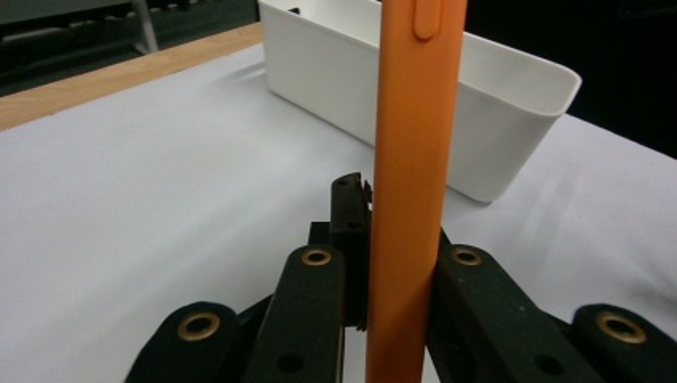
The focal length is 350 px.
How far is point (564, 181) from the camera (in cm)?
33.1
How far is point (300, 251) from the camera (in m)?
0.077
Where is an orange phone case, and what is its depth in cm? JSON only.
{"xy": [422, 23], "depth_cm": 5.8}
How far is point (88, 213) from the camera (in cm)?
24.4
